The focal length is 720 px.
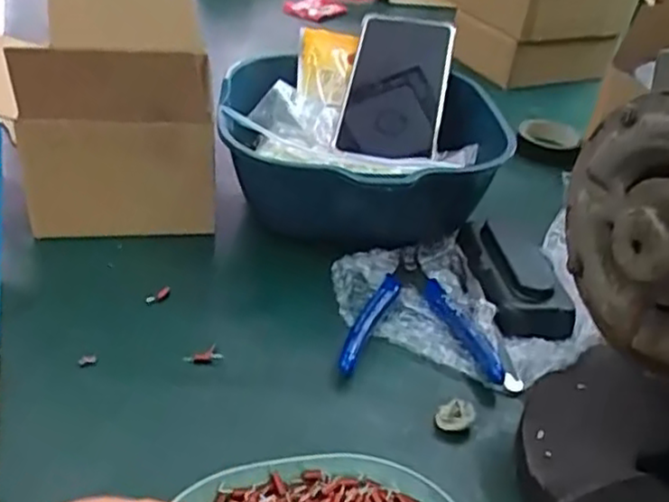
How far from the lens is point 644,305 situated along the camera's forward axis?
0.329 meters

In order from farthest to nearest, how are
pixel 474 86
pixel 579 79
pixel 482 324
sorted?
pixel 579 79 → pixel 474 86 → pixel 482 324

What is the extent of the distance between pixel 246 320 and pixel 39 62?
191 mm

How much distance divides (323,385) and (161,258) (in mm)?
156

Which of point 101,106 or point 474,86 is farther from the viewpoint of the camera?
point 474,86

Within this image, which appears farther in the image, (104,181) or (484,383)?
(104,181)

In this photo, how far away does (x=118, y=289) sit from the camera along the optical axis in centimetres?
44.3

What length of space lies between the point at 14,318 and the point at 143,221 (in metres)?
0.112

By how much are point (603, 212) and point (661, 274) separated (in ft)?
0.154

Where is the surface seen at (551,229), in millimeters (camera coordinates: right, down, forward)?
(159, -16, 534)

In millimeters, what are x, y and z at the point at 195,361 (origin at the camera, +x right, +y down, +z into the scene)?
(-76, 60, 393)

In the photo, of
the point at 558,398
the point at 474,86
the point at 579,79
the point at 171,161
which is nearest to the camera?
the point at 558,398

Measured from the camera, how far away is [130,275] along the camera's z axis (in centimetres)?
45.4

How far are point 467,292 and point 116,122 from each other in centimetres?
24.3

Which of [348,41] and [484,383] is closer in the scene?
[484,383]

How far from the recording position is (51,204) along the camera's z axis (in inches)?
19.26

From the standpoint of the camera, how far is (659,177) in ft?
1.018

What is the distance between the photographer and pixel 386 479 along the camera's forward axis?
12.25 inches

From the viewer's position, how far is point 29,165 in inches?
18.37

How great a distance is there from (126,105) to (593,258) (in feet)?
0.929

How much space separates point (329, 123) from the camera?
22.10 inches

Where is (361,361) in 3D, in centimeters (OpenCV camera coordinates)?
(1.5, 6.2, 40.9)

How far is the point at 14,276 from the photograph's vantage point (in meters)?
0.452
